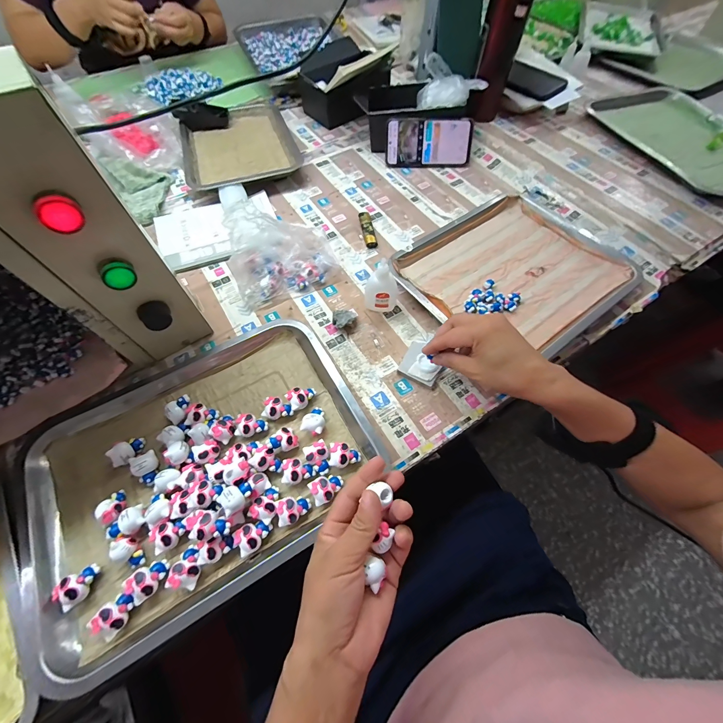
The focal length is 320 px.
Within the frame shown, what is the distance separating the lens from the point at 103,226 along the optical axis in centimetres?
27.9

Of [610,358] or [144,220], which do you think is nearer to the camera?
[144,220]

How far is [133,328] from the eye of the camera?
368 millimetres

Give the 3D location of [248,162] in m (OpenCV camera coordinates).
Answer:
(-0.217, -0.383, 0.609)

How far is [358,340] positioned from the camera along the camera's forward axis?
1.453 ft

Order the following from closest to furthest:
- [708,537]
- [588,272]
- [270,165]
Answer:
[708,537]
[588,272]
[270,165]

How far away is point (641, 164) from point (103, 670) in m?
0.99

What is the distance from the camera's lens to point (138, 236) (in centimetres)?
30.0

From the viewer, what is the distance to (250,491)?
31.6 centimetres

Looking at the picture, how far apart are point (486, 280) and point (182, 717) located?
70.8 cm

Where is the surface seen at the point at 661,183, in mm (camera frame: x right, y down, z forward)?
(513, -304, 542)

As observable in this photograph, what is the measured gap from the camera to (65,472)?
13.78 inches

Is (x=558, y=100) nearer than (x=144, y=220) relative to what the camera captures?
No

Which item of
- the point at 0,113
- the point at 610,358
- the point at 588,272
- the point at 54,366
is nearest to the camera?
the point at 0,113

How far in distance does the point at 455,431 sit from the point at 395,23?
1.06 m

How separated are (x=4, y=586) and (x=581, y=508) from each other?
1215 mm

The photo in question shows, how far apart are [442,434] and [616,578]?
3.064ft

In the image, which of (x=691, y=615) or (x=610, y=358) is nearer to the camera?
(x=691, y=615)

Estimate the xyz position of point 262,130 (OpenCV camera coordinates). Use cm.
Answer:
(-21.0, -48.9, 67.2)

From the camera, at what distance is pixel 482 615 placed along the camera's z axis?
36.3 cm

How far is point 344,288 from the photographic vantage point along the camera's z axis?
0.49 meters

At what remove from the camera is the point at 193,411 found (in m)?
0.36

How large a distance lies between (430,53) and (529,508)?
114.5 cm
